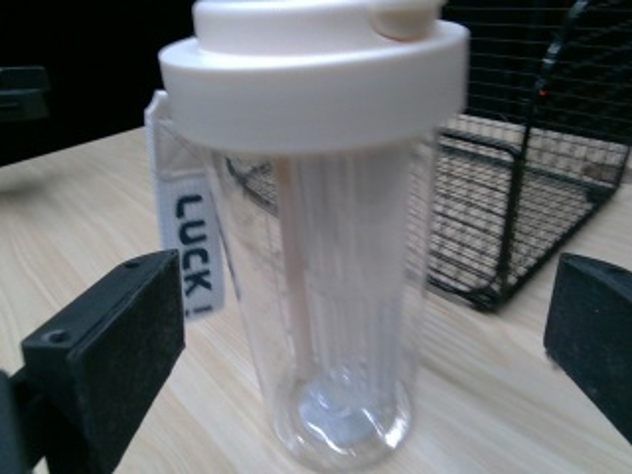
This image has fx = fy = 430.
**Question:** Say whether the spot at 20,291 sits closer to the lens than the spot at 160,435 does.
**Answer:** no

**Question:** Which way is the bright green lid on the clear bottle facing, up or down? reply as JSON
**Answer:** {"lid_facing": "up", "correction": "the lid is white, not bright green"}

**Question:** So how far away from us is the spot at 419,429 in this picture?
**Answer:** approximately 7.8 in

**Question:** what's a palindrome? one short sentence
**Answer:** A palindrome is a word or phrase that reads the same forwards and backwards.

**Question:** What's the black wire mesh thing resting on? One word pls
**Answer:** Table

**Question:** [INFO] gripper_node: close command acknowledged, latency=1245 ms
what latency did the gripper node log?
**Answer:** 1245 ms

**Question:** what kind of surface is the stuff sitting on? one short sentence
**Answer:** It's a light wood-grain tabletop.

